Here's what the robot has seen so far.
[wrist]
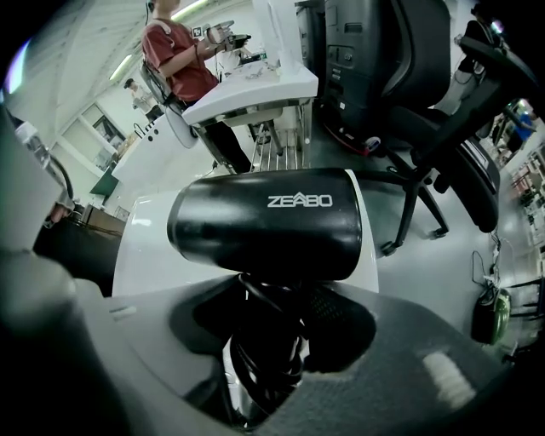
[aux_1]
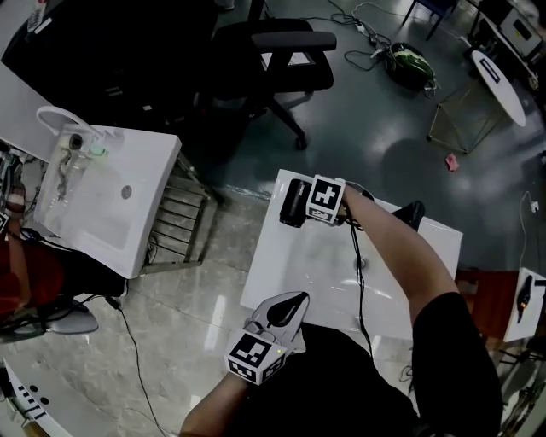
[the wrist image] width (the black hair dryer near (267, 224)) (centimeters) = 6.7
